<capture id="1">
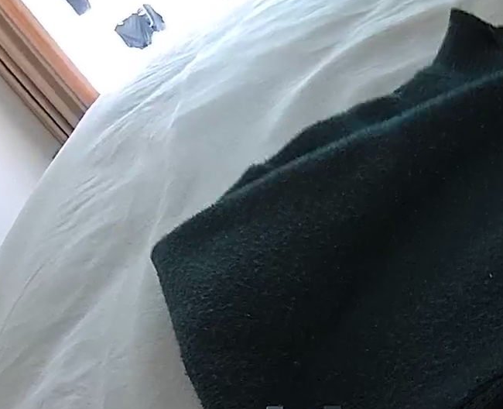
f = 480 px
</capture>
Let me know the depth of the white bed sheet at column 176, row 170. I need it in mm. about 384 mm
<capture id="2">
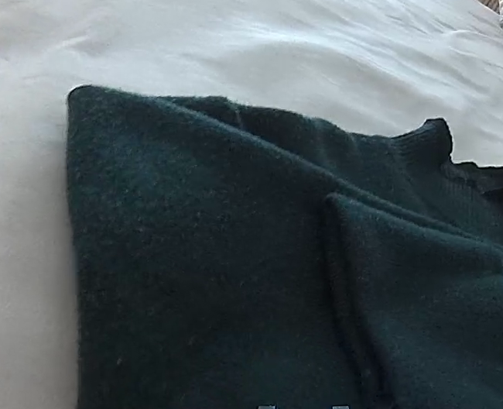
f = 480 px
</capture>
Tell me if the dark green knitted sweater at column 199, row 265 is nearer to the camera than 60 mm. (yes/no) no
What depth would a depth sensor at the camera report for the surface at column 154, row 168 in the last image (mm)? about 165 mm
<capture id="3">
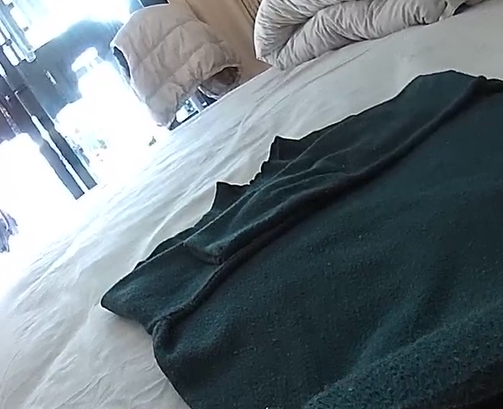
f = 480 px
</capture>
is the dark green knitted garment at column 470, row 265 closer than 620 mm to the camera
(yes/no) yes
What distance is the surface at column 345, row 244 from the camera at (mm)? about 374 mm
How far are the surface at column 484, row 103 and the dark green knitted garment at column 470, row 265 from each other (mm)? about 305 mm
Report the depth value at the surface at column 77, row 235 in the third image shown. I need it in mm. about 1121 mm
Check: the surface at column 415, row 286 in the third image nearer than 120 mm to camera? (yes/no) no
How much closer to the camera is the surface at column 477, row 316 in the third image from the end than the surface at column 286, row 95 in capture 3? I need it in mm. 1078 mm
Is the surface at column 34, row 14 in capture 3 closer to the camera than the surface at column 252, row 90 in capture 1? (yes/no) no
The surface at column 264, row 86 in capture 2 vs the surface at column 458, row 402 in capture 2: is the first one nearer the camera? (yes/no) no
